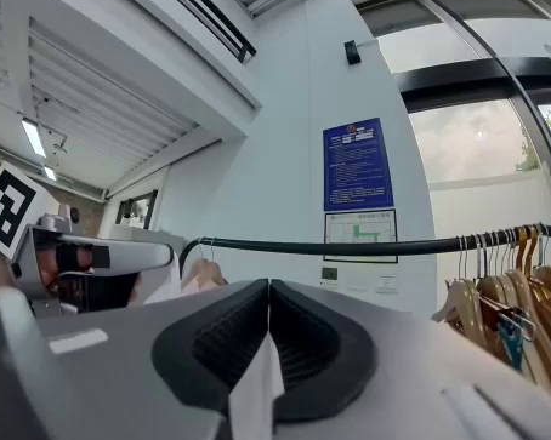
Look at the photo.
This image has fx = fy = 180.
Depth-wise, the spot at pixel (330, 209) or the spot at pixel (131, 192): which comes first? spot at pixel (330, 209)
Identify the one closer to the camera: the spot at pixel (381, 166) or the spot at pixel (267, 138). spot at pixel (381, 166)
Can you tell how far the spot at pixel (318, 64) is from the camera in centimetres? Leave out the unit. 102.3
